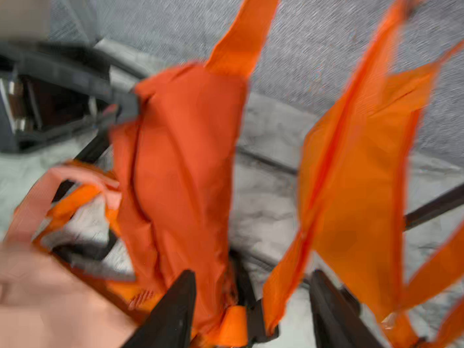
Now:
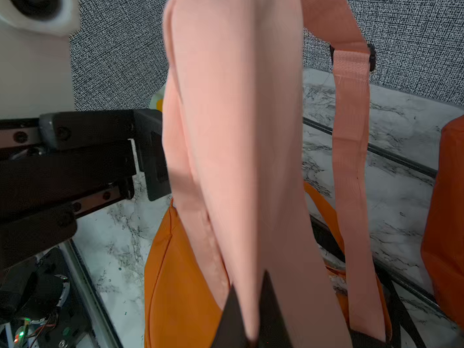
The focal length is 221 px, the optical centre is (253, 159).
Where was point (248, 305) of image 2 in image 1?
moved
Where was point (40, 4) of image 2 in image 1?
moved
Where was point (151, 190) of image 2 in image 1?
moved
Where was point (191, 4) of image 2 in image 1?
moved
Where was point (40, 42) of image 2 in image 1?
moved
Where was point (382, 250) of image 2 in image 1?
[239, 234]
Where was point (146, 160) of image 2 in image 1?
moved
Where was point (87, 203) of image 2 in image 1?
moved
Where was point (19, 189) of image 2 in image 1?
moved
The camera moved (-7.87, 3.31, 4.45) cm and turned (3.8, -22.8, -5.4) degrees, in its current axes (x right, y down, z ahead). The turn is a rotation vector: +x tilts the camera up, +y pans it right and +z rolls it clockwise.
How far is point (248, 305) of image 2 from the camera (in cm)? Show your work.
In image 1: it moved, so can't triangulate
Estimated depth ≈ 6.6 cm
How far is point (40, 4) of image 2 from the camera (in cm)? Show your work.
In image 1: it moved, so can't triangulate
Estimated depth ≈ 10.0 cm
